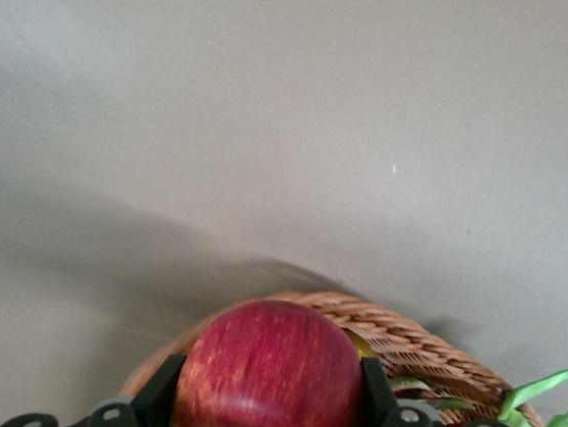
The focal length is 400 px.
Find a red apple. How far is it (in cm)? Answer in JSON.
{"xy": [265, 382], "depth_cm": 12.0}
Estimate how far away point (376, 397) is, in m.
0.126
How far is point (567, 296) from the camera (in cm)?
34.7
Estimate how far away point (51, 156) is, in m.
0.248
